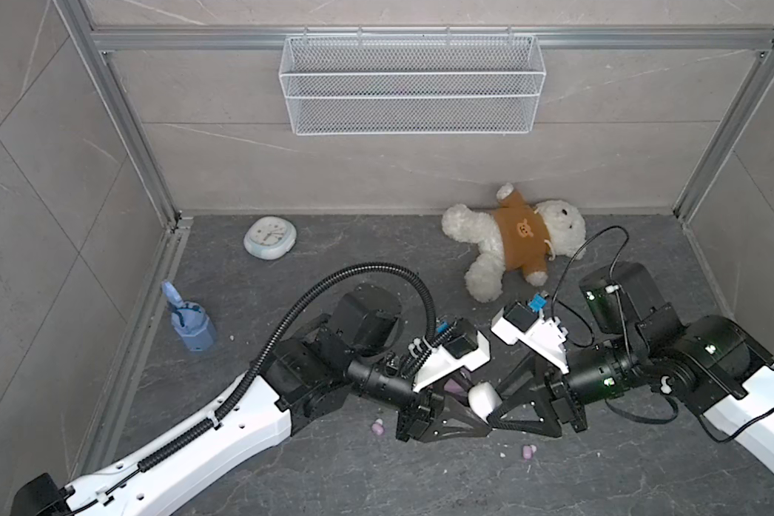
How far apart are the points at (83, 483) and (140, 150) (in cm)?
82.9
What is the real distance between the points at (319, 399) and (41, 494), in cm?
22.9
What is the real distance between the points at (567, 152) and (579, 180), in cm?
8.8
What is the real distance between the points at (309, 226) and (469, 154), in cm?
38.7
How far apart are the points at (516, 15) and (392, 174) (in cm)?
41.2
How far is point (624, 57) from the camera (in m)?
0.99
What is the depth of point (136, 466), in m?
0.44
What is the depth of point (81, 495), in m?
0.42
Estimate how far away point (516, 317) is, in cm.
57.6
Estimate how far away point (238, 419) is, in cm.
48.6
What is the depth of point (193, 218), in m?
1.26
